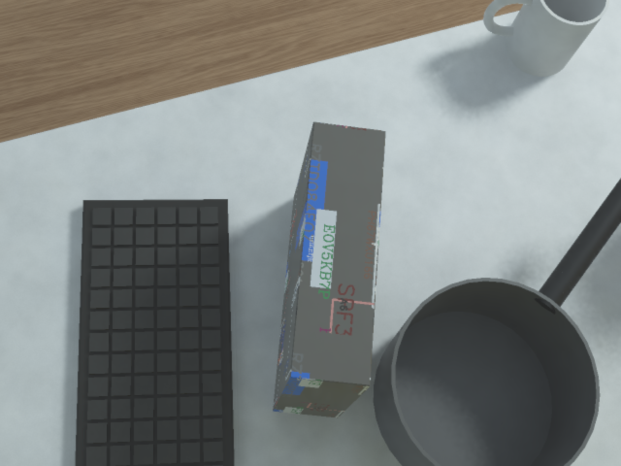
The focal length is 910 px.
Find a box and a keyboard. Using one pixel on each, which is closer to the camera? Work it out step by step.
Box: pixel (331, 273), depth: about 66.6 cm
Keyboard: pixel (154, 335), depth: about 78.6 cm
Compare the depths: 66.6 < 78.6
Closer: box
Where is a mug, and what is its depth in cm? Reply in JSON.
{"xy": [545, 32], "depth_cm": 86.5}
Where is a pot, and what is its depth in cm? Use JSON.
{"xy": [495, 369], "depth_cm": 82.1}
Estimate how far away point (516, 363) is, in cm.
82.5
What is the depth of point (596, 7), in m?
0.88
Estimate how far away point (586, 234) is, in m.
0.77
